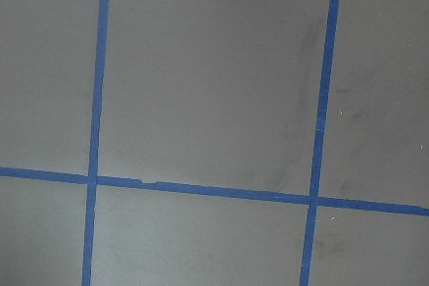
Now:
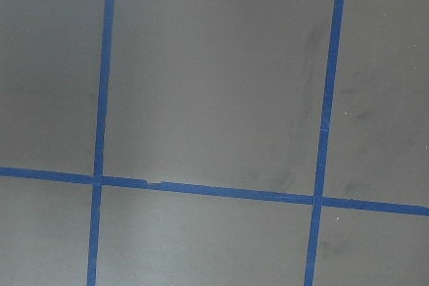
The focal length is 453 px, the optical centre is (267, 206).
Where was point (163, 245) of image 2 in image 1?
[158, 245]
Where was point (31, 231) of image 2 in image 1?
[26, 231]
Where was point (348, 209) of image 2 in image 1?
[343, 208]
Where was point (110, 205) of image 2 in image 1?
[105, 205]
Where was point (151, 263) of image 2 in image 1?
[146, 263]
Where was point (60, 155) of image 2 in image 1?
[54, 154]
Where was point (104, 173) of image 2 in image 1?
[99, 173]
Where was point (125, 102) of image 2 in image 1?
[120, 101]
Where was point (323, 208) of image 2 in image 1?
[319, 207]
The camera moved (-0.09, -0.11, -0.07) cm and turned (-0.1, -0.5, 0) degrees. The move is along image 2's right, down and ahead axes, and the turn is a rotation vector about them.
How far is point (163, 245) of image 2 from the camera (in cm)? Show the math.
Same point in image 1: (158, 245)
Lens distortion: small
Without the rotation = (158, 245) rotated by (0.1, 0.5, 0) degrees = (162, 244)
Disparity in x = 162 - 163 = -1 px, too small to triangulate
Estimated depth ≈ 51.0 cm
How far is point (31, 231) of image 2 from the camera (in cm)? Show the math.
Same point in image 1: (26, 231)
Lens distortion: small
Without the rotation = (26, 231) rotated by (0.1, 0.5, 0) degrees = (31, 230)
Disparity in y = 230 - 231 = -1 px, too small to triangulate
Estimated depth ≈ 51.3 cm
